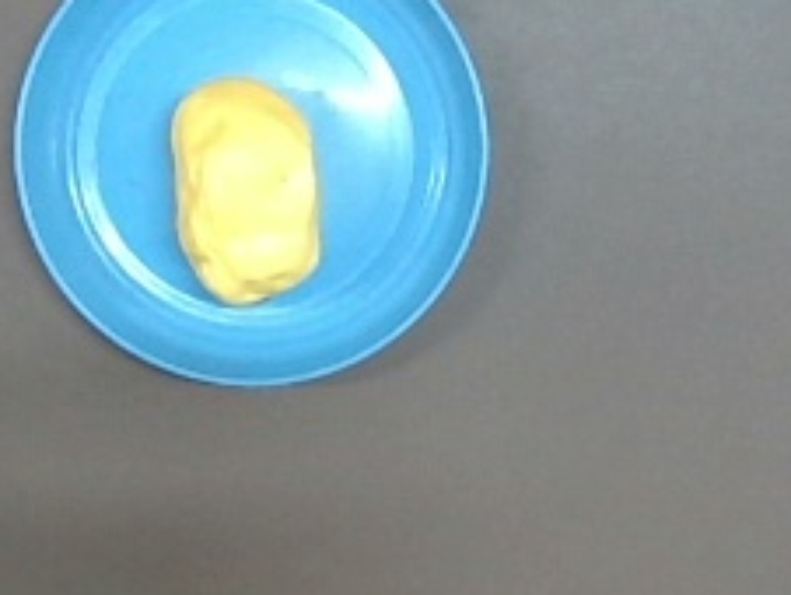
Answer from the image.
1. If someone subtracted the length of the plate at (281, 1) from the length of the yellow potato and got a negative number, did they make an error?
no
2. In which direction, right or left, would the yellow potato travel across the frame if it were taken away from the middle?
left
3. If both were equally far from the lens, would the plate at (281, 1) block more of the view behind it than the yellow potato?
yes
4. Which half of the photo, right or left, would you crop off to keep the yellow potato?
right
